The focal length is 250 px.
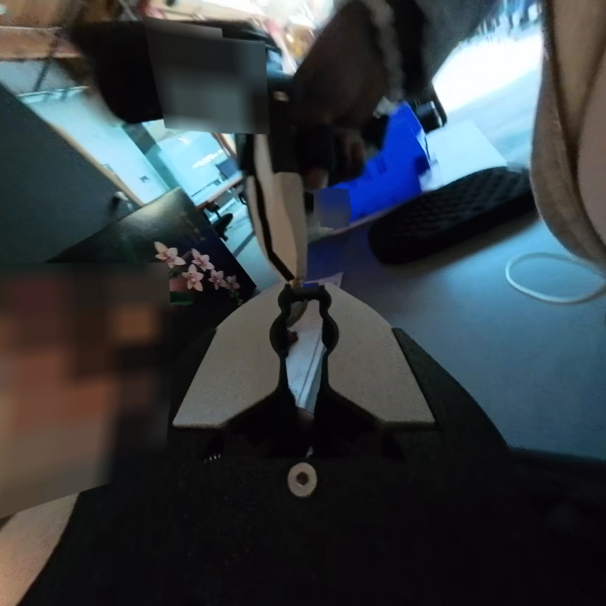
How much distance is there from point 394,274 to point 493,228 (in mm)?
104

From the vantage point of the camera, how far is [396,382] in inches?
2.90

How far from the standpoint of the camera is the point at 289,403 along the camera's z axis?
0.214 metres

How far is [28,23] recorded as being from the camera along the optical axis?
307.0cm

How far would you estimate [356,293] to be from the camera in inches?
11.48

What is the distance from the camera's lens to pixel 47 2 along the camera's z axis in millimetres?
2957

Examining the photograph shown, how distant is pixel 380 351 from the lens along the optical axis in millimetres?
84

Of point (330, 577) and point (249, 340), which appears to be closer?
point (330, 577)

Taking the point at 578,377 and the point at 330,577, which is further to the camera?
the point at 578,377

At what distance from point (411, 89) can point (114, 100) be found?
193 millimetres

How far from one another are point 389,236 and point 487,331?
6.83 inches

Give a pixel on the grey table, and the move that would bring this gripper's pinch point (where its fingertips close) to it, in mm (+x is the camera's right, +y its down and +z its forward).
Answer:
(475, 344), offset (120, 38, 33)

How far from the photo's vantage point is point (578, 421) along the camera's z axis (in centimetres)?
12.3

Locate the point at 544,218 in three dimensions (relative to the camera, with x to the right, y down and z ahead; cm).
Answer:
(11.7, -4.1, 12.3)

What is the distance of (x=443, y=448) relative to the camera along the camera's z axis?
0.190 ft

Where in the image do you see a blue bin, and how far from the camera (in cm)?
[387, 170], 35.6 cm

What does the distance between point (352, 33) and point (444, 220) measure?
0.626 feet

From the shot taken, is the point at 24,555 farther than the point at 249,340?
Yes

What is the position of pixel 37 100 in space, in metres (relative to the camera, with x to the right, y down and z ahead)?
(-3.657, -2.791, 3.505)
